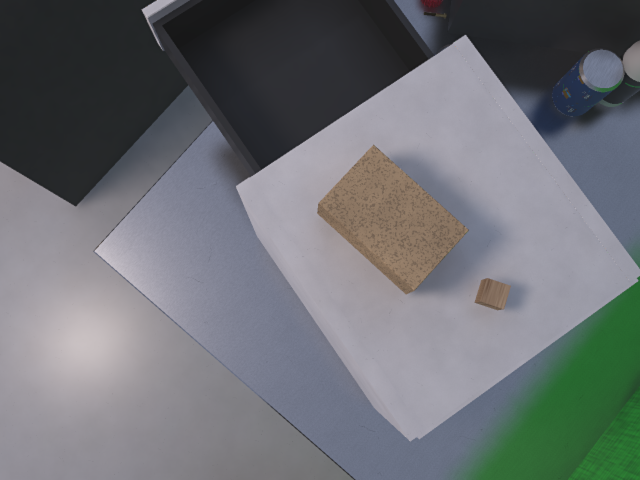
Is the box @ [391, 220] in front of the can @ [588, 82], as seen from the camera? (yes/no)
yes
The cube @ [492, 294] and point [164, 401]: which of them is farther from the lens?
point [164, 401]
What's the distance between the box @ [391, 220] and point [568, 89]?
0.538 meters
